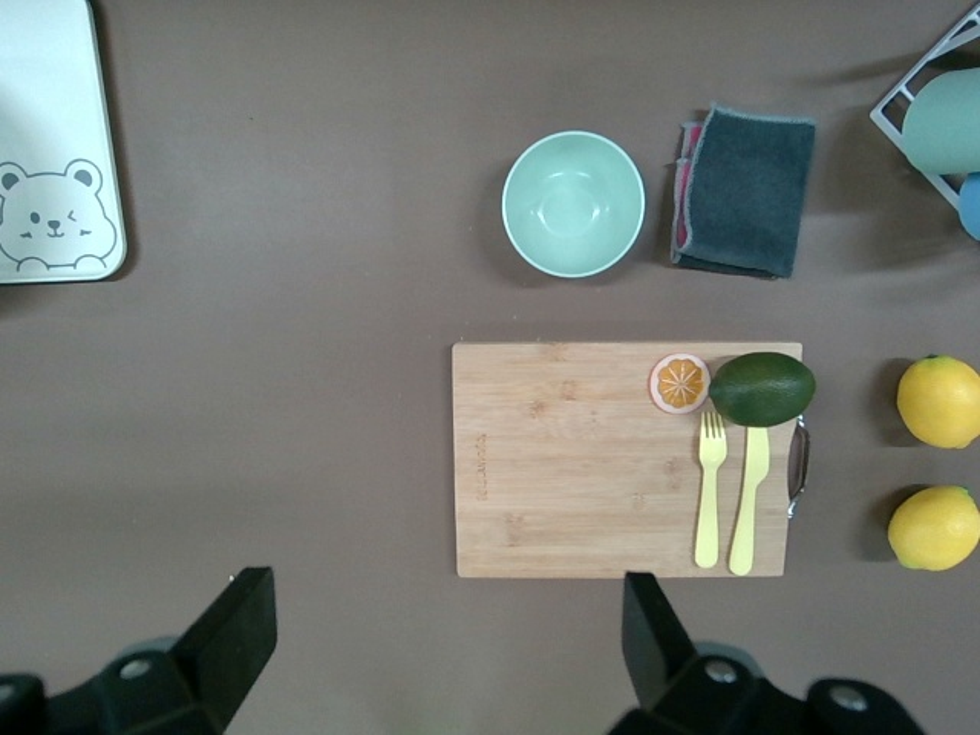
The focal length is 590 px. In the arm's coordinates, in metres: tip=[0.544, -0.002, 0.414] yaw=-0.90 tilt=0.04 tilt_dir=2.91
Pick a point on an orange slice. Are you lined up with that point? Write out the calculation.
Orange slice: at (679, 378)
Spot straight below the gripper: (493, 371)
Offset right in the picture ≈ 0.174 m
Offset up in the picture ≈ -0.008 m
Picture right, in the arm's axes = (cos(yaw), sin(yaw)) = (cos(-0.90), sin(-0.90)) = (0.622, -0.783)
Picture up, in the arm's axes = (-sin(yaw), cos(yaw)) = (0.783, 0.622)
Move = offset right * picture right + offset up * picture up = 0.174 * (0.622, -0.783) + (-0.008) * (0.783, 0.622) = (0.102, -0.141) m
New position = tip + move = (0.544, -0.002) + (0.102, -0.141) = (0.646, -0.143) m
Distance to move = sqrt(0.102^2 + (-0.141)^2) = 0.174 m
Lined up (within 0.02 m)? 0.174 >= 0.02, so no
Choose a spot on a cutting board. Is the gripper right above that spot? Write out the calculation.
Cutting board: at (579, 478)
Spot straight below the gripper: (493, 371)
Offset right in the picture ≈ 0.083 m
Offset up in the picture ≈ -0.106 m
Picture right, in the arm's axes = (cos(yaw), sin(yaw)) = (cos(-0.90), sin(-0.90)) = (0.622, -0.783)
Picture up, in the arm's axes = (-sin(yaw), cos(yaw)) = (0.783, 0.622)
Move = offset right * picture right + offset up * picture up = 0.083 * (0.622, -0.783) + (-0.106) * (0.783, 0.622) = (-0.031, -0.131) m
New position = tip + move = (0.544, -0.002) + (-0.031, -0.131) = (0.513, -0.133) m
Distance to move = sqrt((-0.031)^2 + (-0.131)^2) = 0.135 m
Lined up (within 0.02 m)? 0.135 >= 0.02, so no
